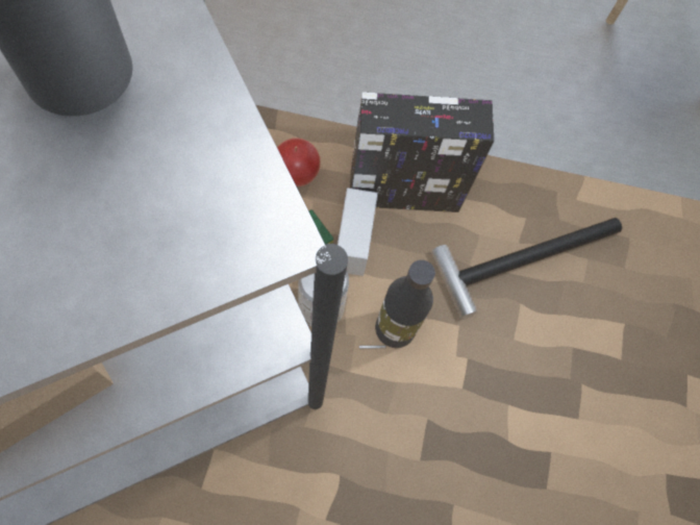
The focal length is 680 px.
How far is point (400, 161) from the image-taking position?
91.9 cm

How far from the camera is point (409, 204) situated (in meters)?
1.037

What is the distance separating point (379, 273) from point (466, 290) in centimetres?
12.9

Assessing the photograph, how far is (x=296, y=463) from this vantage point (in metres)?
0.905

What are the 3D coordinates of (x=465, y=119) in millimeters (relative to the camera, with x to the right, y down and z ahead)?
(148, -184, 872)

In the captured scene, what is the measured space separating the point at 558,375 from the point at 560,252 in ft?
0.612

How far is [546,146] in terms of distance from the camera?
6.265 feet

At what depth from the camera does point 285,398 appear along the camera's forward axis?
922mm

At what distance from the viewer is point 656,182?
6.200 ft

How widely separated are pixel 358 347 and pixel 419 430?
14.2 cm

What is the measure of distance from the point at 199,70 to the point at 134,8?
0.075 metres

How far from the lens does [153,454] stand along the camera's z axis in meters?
0.883

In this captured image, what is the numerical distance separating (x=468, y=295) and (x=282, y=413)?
0.313 m

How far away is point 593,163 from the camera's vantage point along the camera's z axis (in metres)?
1.900

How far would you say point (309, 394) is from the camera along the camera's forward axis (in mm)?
848

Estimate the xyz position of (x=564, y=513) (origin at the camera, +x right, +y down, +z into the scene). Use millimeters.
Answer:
(285, 334, 905)

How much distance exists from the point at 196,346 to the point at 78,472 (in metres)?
0.333

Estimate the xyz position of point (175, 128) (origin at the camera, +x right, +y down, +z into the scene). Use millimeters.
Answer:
(-121, -93, 468)
